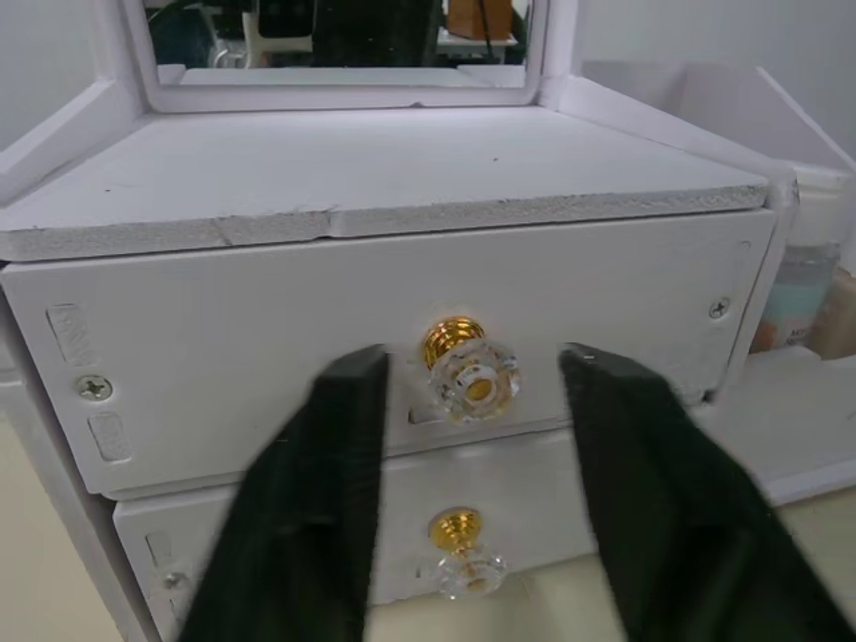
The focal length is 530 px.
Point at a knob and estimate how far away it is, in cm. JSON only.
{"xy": [474, 380], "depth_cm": 10.6}
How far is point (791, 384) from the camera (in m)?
0.16
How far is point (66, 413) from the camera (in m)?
0.10
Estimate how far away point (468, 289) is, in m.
0.11
